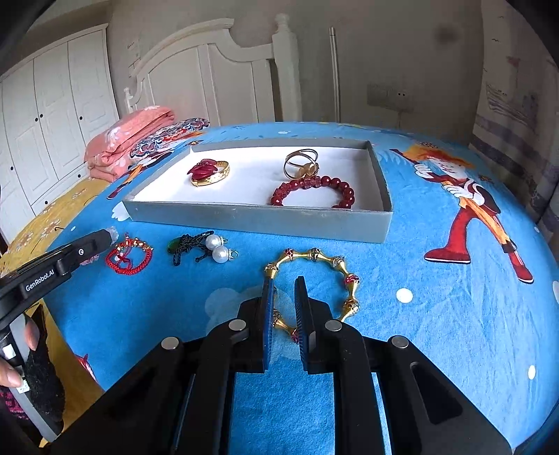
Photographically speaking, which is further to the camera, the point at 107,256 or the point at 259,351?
the point at 107,256

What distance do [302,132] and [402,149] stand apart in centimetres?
20.9

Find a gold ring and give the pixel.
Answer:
[301,165]

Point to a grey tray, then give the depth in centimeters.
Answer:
(259, 221), 17.9 centimeters

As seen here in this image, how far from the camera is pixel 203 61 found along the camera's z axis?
0.781 m

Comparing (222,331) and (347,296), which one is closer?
(222,331)

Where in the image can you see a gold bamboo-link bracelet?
(314, 280)

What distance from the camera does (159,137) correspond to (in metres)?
0.695

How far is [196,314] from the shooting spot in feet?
0.444

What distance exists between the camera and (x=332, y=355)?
6.2cm

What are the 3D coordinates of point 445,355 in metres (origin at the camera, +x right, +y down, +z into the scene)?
(0.103, 0.077, 0.088)

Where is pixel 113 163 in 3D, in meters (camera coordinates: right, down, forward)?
(-0.884, -0.356, 0.843)

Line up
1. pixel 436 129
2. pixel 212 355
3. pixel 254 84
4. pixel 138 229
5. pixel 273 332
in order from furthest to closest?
pixel 254 84
pixel 436 129
pixel 138 229
pixel 273 332
pixel 212 355

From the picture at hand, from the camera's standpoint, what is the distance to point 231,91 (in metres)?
0.840

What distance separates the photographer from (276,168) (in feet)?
0.928

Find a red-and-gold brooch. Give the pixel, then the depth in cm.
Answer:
[209, 172], 26.8 cm

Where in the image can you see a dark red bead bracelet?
[313,191]

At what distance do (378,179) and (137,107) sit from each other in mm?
1894

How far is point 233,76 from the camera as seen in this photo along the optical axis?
0.780 metres

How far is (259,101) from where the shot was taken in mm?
815

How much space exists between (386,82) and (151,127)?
3.938ft

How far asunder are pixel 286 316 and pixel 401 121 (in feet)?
2.653
